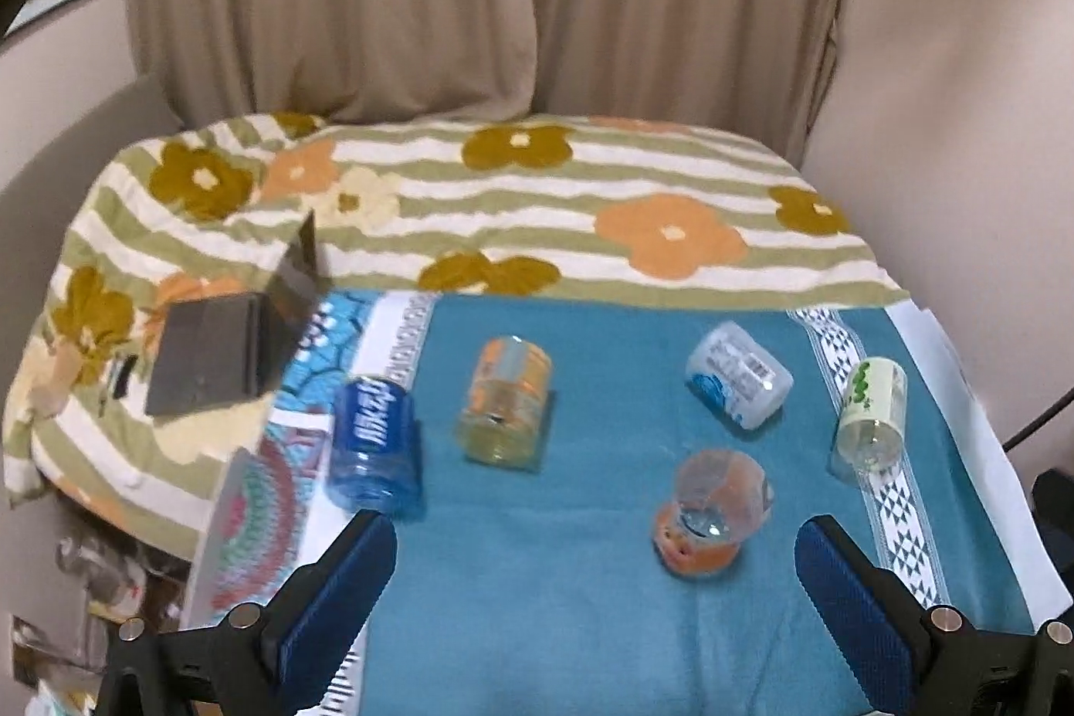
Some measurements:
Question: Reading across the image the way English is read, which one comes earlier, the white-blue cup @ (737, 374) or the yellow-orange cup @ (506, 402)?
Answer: the yellow-orange cup

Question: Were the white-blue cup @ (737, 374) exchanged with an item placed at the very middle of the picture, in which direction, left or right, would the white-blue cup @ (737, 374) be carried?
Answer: left

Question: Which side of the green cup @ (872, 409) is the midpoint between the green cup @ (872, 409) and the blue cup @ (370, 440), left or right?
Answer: left

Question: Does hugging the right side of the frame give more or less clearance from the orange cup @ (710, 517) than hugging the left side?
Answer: less

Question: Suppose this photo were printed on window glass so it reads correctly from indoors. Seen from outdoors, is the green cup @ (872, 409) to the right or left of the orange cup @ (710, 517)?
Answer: left

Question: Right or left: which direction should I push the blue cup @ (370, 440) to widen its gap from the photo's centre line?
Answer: left

